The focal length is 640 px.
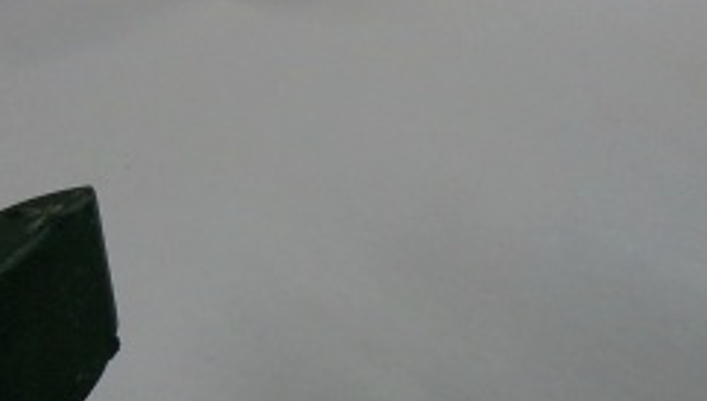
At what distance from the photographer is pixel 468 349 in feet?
0.462

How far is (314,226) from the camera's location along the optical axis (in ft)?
0.563

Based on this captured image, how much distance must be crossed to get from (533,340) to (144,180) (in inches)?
4.66

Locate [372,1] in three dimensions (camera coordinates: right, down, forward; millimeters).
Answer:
(8, -82, 264)

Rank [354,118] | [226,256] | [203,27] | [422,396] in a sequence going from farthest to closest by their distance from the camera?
[203,27], [354,118], [226,256], [422,396]

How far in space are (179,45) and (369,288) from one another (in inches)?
5.47

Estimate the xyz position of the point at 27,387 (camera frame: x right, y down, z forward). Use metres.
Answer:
(-0.036, 0.021, 0.072)

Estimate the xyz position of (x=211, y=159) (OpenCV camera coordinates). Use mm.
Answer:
(-42, -12, 194)

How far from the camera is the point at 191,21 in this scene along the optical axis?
25.7 centimetres

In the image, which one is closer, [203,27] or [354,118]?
[354,118]

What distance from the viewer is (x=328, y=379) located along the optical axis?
13.8 cm

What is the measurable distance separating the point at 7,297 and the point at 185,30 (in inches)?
7.92

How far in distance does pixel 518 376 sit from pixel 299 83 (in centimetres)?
12.9

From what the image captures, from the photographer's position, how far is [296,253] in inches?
6.49

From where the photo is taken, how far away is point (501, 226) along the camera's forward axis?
168 millimetres

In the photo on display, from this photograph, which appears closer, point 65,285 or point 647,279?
point 65,285

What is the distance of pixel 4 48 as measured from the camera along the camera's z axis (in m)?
0.248

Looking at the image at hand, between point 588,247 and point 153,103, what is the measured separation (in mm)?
146

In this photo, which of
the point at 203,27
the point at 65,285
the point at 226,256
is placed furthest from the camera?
the point at 203,27

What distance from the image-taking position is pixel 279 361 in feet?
0.464

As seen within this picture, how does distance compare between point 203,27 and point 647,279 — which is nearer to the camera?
point 647,279

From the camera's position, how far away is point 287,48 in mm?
240

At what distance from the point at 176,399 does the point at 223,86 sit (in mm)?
120
